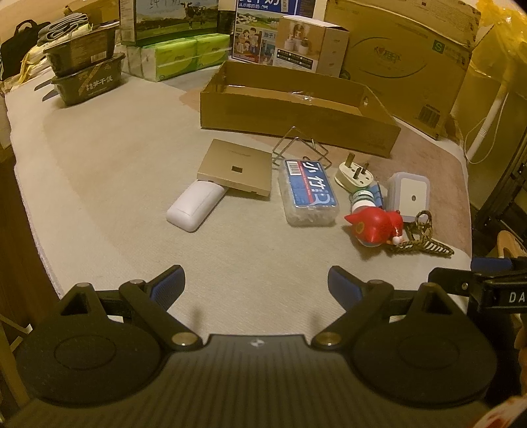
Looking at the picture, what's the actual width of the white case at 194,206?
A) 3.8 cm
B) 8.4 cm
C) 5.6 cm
A) 3.8 cm
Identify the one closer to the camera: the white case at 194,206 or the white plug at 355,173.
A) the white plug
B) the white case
B) the white case
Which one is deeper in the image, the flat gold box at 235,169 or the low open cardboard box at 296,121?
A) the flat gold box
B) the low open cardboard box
B) the low open cardboard box
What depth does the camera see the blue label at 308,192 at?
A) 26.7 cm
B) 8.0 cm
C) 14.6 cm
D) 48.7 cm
A) 26.7 cm
